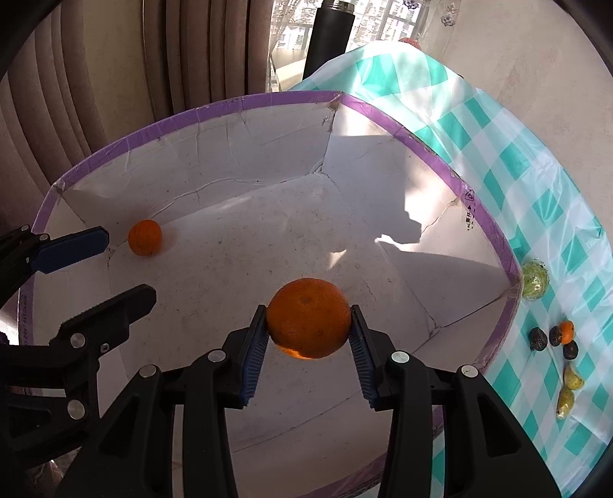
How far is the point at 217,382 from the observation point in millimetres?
68

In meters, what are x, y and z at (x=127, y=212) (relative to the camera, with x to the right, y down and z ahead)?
(-0.188, -0.043, 0.189)

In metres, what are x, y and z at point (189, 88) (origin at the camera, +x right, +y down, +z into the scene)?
(-0.357, -0.494, 0.509)

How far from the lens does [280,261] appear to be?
0.23 m

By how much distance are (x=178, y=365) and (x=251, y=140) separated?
222 millimetres

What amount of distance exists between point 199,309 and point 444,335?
221 mm

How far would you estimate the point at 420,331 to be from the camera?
20.5 cm

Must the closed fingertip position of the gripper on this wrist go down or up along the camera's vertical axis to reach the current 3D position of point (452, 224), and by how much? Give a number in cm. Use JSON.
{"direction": "up", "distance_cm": 6.1}

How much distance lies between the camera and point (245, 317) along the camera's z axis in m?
0.20

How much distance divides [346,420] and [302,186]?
0.25m

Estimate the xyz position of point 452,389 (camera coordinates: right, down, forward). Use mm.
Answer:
(51, 48, 62)

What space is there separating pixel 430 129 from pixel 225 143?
0.24 meters

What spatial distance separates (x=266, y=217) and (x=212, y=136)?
10.5 cm

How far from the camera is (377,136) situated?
0.663 feet

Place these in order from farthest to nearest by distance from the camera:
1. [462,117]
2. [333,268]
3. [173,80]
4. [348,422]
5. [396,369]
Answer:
[173,80], [462,117], [333,268], [348,422], [396,369]

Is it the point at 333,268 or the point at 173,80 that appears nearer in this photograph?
the point at 333,268

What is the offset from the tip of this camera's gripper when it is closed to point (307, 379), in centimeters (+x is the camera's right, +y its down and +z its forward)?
(-0.2, 6.7, 4.6)

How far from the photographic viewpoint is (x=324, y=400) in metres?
0.17

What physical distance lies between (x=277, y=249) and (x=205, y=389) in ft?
0.59

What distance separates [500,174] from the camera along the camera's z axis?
11.59 inches

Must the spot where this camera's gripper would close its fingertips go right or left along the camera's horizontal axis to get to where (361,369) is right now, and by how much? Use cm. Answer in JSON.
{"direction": "right", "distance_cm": 2.0}

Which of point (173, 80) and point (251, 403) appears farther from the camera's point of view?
point (173, 80)

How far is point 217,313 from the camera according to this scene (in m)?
0.19

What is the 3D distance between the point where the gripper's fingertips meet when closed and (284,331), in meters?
0.03

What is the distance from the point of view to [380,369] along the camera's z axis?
74 mm

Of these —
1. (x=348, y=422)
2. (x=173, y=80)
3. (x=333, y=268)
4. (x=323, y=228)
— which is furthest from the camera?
(x=173, y=80)

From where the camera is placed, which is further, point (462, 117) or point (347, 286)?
point (462, 117)
